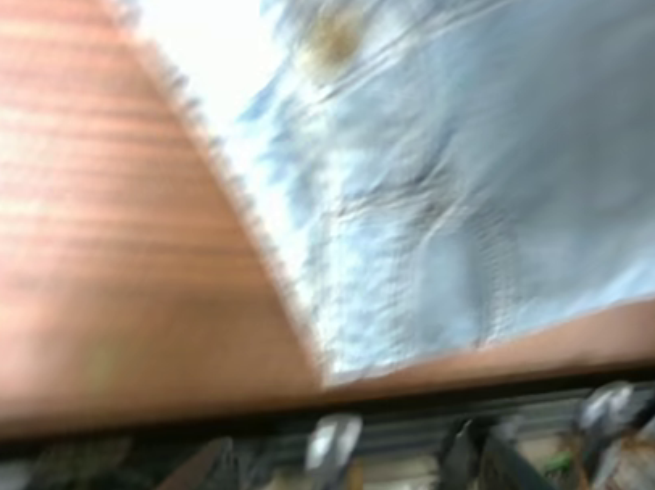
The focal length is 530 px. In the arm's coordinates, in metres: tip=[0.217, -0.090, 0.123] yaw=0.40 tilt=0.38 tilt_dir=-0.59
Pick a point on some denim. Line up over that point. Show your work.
Denim: at (508, 150)
Spot straight below the gripper: (284, 114)
Gap right in the image ≈ 0.095 m
Gap up in the image ≈ -0.027 m
Image right, in the arm's axes = (cos(yaw), sin(yaw)) = (cos(0.40), sin(0.40)) = (0.921, 0.389)
Image up, in the arm's axes = (-sin(yaw), cos(yaw)) = (-0.389, 0.921)
Move = gap right × image right + gap up × image up = 0.095 × (0.921, 0.389) + (-0.027) × (-0.389, 0.921) = (0.098, 0.012) m
Target = tip + move = (0.217, -0.090) + (0.098, 0.012) = (0.315, -0.078) m
Distance to move = √(0.098² + 0.012²) = 0.099 m
Lined up to begin with (within 0.02 m)? 0.099 ≥ 0.02, so no
